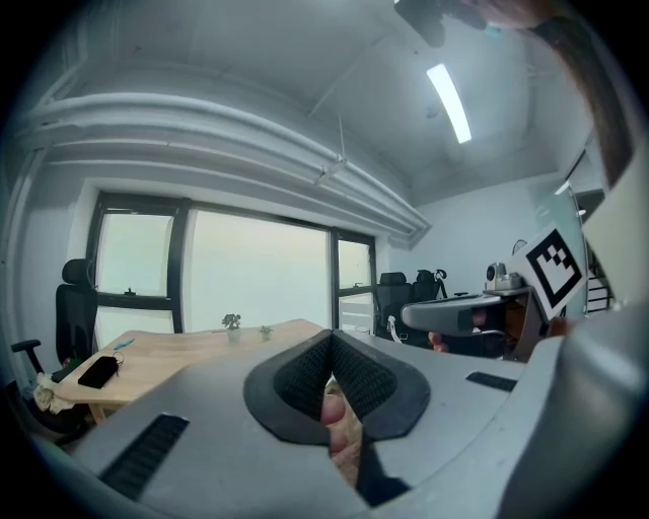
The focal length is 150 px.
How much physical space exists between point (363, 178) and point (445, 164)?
2.493m

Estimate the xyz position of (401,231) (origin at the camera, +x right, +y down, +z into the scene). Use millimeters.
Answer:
(1412, -511, 2735)

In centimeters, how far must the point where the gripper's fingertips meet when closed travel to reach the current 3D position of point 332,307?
187.7

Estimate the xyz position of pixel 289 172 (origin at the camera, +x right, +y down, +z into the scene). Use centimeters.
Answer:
(-32.0, -72.7, 117.9)

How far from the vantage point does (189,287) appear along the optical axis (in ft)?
3.394

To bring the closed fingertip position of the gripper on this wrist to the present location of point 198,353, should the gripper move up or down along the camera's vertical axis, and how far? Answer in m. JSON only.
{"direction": "down", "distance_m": 0.416}

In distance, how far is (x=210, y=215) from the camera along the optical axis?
1.194 m

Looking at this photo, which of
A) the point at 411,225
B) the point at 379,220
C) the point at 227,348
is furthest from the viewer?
the point at 411,225

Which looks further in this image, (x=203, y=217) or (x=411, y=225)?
(x=411, y=225)

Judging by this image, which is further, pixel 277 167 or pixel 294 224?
pixel 294 224

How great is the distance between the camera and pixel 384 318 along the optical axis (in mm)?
1774

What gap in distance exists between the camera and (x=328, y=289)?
1948mm

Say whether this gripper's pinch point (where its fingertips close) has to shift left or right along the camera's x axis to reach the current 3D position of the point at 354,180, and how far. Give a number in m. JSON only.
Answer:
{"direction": "right", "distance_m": 0.256}

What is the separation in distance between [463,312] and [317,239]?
1.869 meters

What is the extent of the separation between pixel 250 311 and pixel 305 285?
0.670 m

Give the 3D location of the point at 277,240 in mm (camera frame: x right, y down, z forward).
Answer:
(-540, -190, 1601)

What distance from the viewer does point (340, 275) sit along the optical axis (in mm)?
2065

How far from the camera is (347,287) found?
212.7cm

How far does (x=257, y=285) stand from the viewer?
142.3cm

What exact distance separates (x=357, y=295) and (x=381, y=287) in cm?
44.7

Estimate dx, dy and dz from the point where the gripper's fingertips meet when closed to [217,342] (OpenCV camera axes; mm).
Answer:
(-646, 436, 601)

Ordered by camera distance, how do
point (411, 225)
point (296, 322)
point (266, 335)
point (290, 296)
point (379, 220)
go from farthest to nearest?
point (411, 225), point (379, 220), point (290, 296), point (296, 322), point (266, 335)

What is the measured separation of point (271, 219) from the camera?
5.030ft

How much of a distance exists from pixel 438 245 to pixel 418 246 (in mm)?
406

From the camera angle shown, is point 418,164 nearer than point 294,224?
No

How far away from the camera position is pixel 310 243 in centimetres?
186.4

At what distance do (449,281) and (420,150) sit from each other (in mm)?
2350
